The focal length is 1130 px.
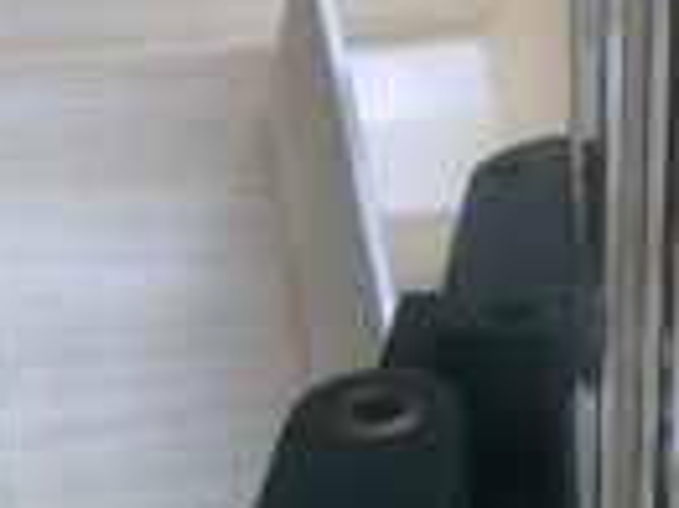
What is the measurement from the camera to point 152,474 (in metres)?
0.229

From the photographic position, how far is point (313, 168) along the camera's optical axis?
0.205 m

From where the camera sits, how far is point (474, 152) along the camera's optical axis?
0.259m

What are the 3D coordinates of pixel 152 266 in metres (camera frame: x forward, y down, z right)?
(0.240, 0.002, -0.036)

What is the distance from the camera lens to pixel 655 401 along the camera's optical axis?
3.30 inches

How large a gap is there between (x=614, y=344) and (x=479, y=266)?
0.012 meters

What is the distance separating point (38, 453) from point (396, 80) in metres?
0.106

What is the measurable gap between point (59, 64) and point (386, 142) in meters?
0.069

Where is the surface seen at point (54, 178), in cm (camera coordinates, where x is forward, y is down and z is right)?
(24.1, -1.6, -5.5)

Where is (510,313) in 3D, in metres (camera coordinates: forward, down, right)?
(0.080, 0.004, 0.012)

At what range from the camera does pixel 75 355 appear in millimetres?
232

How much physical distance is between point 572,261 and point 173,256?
0.532 feet

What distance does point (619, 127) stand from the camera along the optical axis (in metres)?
0.079

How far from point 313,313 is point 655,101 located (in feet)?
0.512

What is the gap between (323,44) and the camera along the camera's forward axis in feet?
0.578

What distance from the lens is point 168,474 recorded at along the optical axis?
0.230 m

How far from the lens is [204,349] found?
237mm
